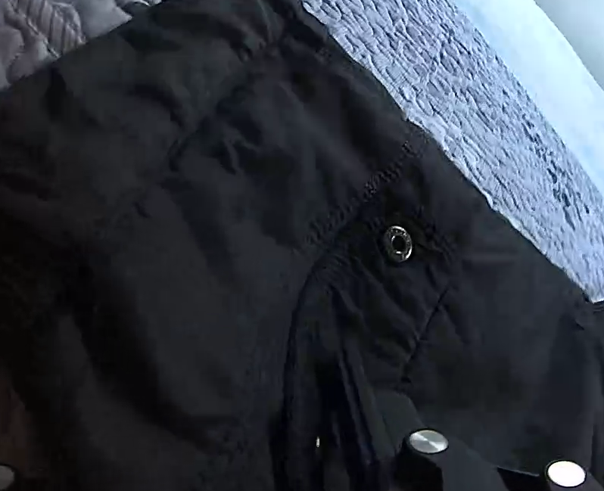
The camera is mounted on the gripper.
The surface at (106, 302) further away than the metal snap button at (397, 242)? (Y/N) N
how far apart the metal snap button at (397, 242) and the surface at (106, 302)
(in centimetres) about 9.8 centimeters
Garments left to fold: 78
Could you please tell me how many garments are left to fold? 78 garments
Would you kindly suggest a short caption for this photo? A close view of clothing laid out on a textured cover.
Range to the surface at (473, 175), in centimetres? about 32.0 centimeters
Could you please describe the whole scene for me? A dark garment with visible seams and a small metal ring-shaped fastener is spread out over a textured, quilted-looking fabric. Parts of a dark device with shiny round metal fittings show along the bottom edge. The upper right corner is pale and bright.
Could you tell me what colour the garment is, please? The garment is black or a very dark grey.
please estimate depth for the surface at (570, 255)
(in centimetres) about 38.8 centimeters
